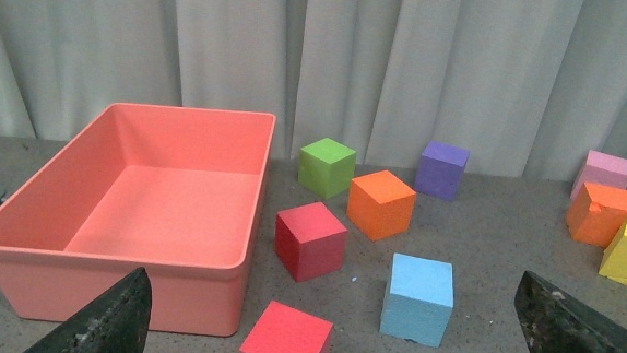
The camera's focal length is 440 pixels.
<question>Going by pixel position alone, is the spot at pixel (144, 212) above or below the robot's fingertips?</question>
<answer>The spot at pixel (144, 212) appears above the robot's fingertips in the photo.</answer>
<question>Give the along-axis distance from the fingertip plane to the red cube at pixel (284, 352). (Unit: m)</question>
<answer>Roughly 0.160 m.</answer>
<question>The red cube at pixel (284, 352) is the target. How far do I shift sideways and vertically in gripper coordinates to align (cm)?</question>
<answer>Move 1.4 cm left and 20.4 cm down.</answer>
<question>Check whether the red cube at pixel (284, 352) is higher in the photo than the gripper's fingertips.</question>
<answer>No.</answer>
